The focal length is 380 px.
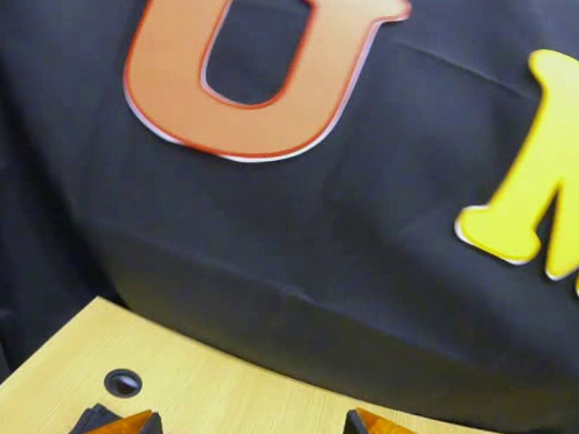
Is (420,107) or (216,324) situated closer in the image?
(420,107)

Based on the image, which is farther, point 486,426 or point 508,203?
point 486,426

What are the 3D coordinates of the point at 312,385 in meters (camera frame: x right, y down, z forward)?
(0.041, 0.306, 0.544)

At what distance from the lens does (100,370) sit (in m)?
0.429

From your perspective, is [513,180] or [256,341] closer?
[513,180]

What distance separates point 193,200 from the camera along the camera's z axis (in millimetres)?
439

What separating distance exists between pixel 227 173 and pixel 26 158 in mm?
319

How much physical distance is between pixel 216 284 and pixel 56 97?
0.361 metres

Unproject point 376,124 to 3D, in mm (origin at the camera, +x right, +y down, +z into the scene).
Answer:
(92, -113, 379)

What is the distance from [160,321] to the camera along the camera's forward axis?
556 mm

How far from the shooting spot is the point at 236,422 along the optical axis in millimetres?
427

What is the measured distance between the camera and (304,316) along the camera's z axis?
46.4 centimetres

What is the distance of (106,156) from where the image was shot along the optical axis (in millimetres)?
435

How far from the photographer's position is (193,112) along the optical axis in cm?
40.6

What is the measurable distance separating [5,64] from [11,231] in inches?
12.97

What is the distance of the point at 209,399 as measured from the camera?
45.3 centimetres

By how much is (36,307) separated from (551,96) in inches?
35.96

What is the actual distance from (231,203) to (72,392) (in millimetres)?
349

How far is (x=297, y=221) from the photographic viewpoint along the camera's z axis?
0.427m

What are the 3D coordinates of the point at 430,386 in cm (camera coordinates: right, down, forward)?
(22.1, 28.3, 48.4)

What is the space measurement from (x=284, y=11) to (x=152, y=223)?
33.5 centimetres
